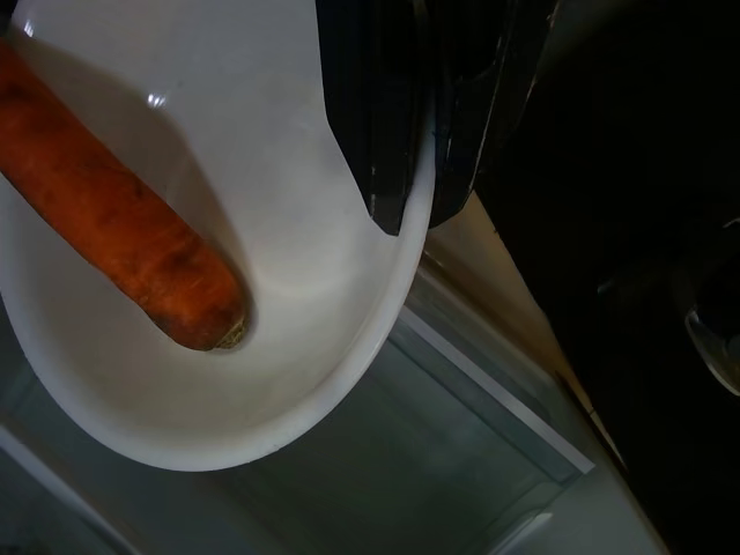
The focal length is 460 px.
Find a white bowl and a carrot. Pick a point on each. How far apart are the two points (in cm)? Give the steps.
White bowl: at (201, 91), depth ≈ 14.7 cm
Carrot: at (124, 230), depth ≈ 12.6 cm
Gap across the image ≈ 5.0 cm
Depth gap = 14.7 - 12.6 = 2.1 cm
Total distance = √(gap across the image² + depth gap²) = √(5.0² + 2.1²) = 5.4 cm
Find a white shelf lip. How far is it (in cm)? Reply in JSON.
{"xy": [527, 416], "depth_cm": 38.4}
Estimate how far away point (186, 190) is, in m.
0.154
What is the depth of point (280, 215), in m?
0.140
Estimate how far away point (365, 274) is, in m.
0.120
